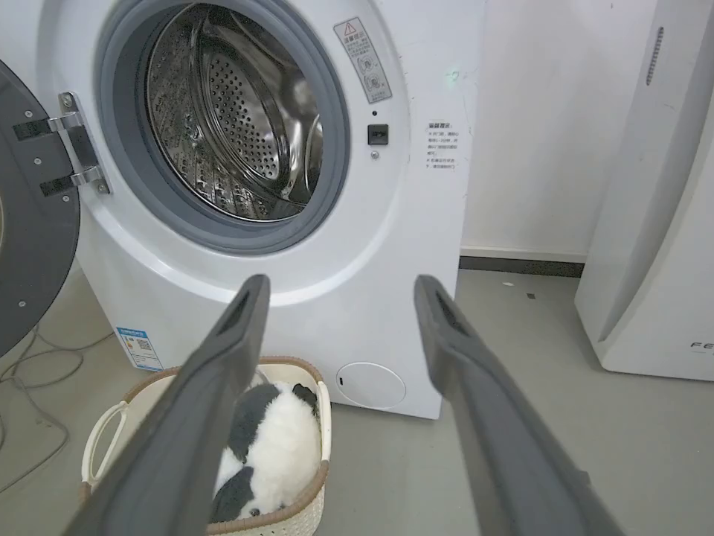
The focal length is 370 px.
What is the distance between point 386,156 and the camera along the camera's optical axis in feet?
1.337

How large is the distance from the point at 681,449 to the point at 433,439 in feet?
1.242

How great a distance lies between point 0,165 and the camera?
39.1 cm

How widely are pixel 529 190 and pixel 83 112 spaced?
0.877 metres

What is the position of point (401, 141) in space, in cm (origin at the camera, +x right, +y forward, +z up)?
(4.8, 39.4, 13.5)

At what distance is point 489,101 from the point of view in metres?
0.801

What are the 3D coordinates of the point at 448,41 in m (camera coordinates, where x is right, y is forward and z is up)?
(0.081, 0.323, 0.200)

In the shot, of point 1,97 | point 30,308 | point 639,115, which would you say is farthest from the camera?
point 639,115

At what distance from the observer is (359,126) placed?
0.398 metres

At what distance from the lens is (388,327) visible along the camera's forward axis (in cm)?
51.6

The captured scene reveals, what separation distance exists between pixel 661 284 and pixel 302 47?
0.607 m

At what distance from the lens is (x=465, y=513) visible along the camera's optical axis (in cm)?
51.0

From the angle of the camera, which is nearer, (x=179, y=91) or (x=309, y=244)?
(x=309, y=244)

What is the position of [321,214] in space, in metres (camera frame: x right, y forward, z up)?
(-0.045, 0.463, 0.068)

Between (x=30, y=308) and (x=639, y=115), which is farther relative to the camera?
(x=639, y=115)

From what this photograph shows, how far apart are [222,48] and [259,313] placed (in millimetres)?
836

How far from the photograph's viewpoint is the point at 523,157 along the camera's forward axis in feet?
2.773

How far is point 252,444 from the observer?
0.471 m

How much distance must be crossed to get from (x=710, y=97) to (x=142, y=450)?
0.665m

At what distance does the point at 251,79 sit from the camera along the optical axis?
0.754m

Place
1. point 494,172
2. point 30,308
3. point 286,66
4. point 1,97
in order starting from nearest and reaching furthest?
point 1,97, point 30,308, point 286,66, point 494,172

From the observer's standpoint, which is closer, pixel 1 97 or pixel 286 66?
pixel 1 97

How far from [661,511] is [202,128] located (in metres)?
1.050
